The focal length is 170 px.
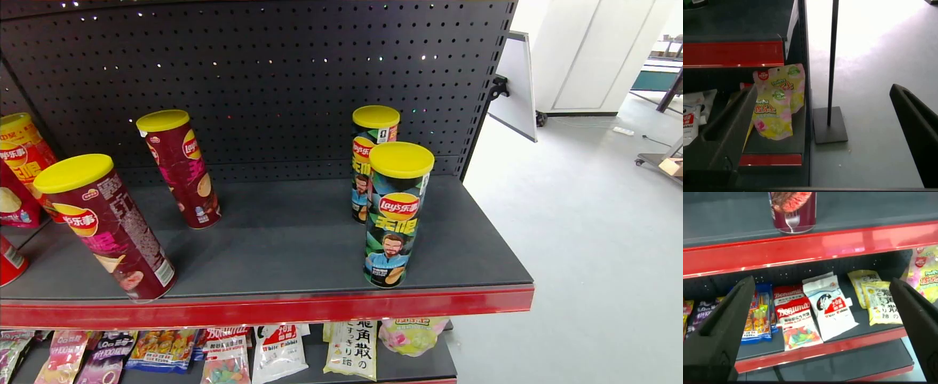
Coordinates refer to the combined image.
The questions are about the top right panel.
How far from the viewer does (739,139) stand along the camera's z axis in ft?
0.31

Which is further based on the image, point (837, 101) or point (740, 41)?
point (837, 101)

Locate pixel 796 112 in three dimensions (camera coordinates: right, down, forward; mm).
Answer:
(-54, 66, 706)

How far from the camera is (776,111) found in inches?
21.64

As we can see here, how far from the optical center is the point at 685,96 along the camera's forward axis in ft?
2.33

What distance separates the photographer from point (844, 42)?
6.219ft

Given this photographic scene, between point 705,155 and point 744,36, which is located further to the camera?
point 744,36

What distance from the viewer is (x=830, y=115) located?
3.774 feet

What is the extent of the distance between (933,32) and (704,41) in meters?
2.53

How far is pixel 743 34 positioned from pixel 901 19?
8.070 feet

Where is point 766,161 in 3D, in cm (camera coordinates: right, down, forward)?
(-15.1, 22.6, 60.3)

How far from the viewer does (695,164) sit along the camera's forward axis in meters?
0.07

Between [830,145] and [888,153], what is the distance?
38.8 cm

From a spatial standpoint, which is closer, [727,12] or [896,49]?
[727,12]

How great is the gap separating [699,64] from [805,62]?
1.356ft

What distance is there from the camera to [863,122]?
129.2 centimetres

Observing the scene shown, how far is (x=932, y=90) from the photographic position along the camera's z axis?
1530mm
